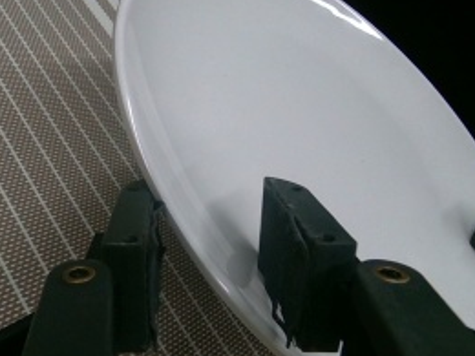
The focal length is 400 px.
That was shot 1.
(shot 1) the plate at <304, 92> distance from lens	7 in
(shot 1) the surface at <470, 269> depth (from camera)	7 in
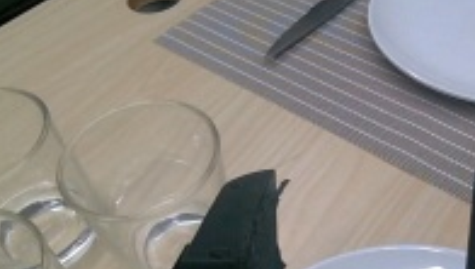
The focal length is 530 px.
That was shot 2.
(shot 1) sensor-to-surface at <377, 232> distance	7 in
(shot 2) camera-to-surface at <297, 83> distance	16 in
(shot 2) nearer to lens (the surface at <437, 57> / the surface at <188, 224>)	the surface at <188, 224>
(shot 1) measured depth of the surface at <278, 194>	4 in
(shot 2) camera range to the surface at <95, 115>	16 in
